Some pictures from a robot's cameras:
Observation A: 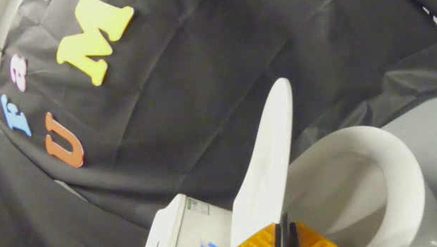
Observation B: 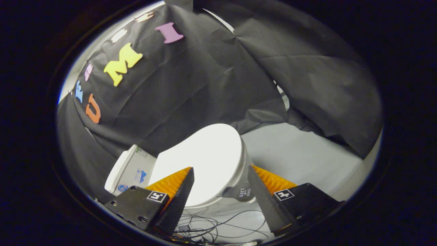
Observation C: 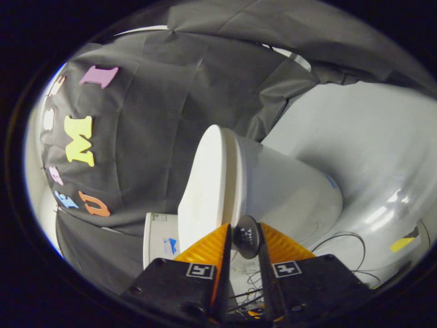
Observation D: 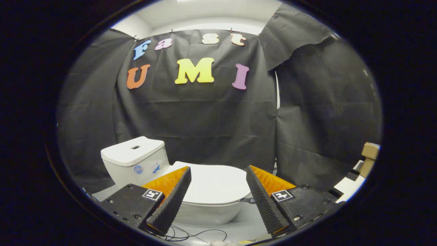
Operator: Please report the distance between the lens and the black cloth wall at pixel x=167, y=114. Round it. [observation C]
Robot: 84 cm
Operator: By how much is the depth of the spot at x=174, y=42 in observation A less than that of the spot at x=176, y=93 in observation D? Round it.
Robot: 15 cm
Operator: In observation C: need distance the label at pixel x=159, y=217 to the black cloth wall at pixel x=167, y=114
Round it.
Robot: 68 cm
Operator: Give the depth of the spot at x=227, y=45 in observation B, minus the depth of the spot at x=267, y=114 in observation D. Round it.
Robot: -45 cm
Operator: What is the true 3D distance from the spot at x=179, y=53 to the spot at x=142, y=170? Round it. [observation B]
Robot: 99 cm
